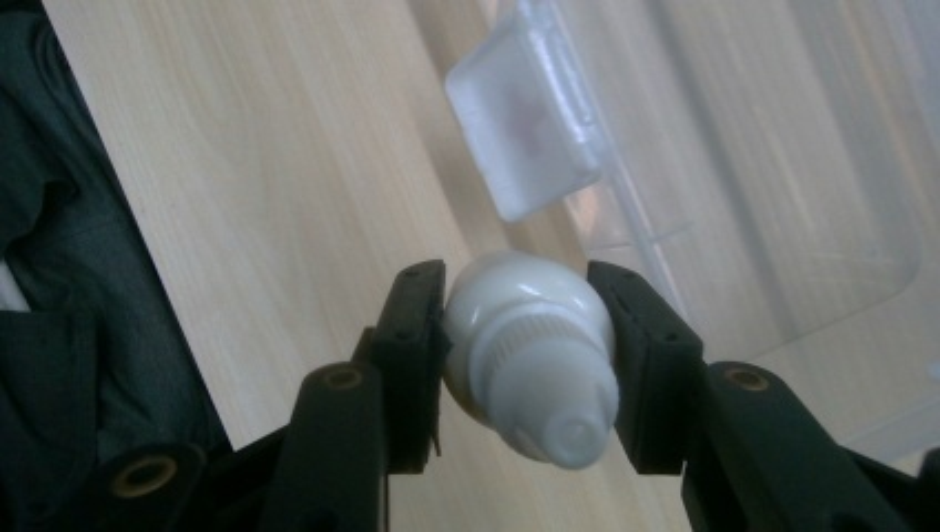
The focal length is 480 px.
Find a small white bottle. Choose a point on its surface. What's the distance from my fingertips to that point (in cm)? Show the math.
Where the fingertips would meet: pixel (507, 293), depth ≈ 11.2 cm
Small white bottle: pixel (530, 360), depth ≈ 7.0 cm
Forward = object depth − fingertip depth = 7.0 − 11.2 = -4.2 cm
Right of the fingertips ≈ 0.0 cm
Down from the fingertips ≈ 0.7 cm
Straight-line distance = √(forward² + right² + down²) = √((-4.2)² + 0.0² + 0.7²) = 4.3 cm
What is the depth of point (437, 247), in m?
0.258
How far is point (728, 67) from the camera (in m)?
0.261
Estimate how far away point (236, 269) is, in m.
0.255
